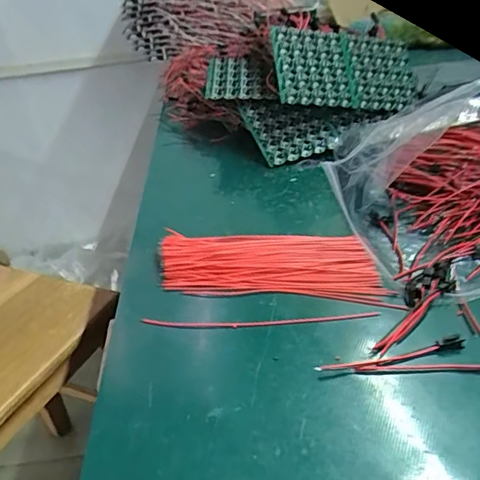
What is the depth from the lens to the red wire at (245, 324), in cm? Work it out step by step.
Edge pixels: (145, 324), (376, 316)
Actual span across the line of sight: about 17.0 cm
Span in pixels = sqrt((376 - 145)^2 + (324 - 316)^2) = 231 px
Focal length: about 510 px
Distance = focal length * actual span / span in pixels = 510 * 17.0 / 231 = 37.5 cm
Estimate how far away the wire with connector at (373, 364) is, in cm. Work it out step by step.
Edge pixels: (316, 372), (462, 338)
Actual span across the line of sight: about 9.8 cm
Span in pixels = sqrt((462 - 316)^2 + (372 - 338)^2) = 150 px
Distance = focal length * actual span / span in pixels = 510 * 9.8 / 150 = 33.3 cm
